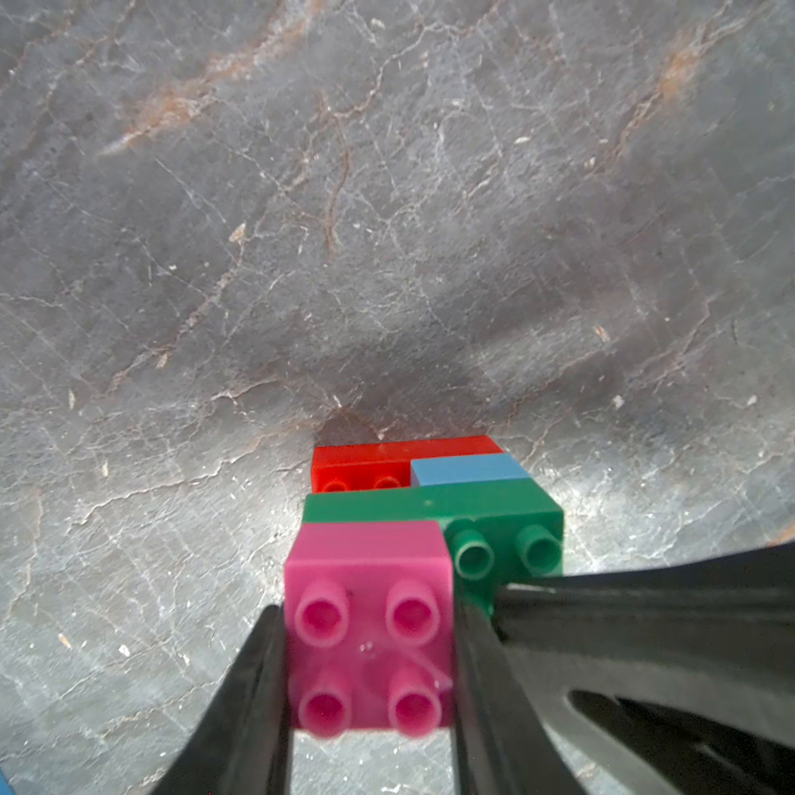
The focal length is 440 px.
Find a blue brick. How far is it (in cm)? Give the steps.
Position in the image: (459, 468)
Edge pixels: (411, 473), (519, 465)
Span in pixels = √((519 − 411)² + (473 − 465)²) = 108 px
Real span ≈ 3.2 cm
Distance from the camera = focal length × real span ÷ span in pixels = 440 × 3.2 ÷ 108 = 13.0 cm
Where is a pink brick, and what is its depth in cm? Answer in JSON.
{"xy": [366, 572], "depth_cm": 8.2}
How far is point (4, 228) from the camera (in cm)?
13.9
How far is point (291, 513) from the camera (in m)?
0.161
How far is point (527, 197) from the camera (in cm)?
14.8
